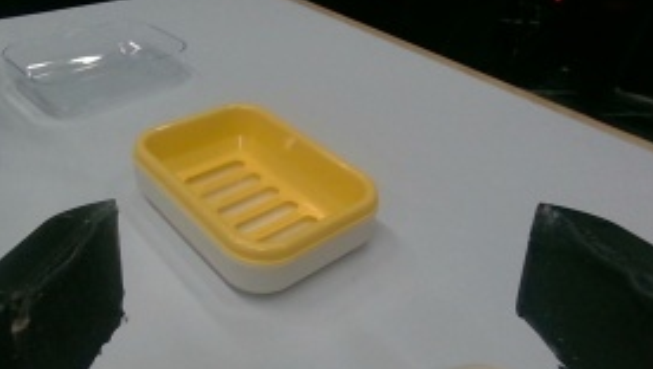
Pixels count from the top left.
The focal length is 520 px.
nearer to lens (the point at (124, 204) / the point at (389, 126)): point at (124, 204)
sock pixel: Not in the image
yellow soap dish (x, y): (256, 195)
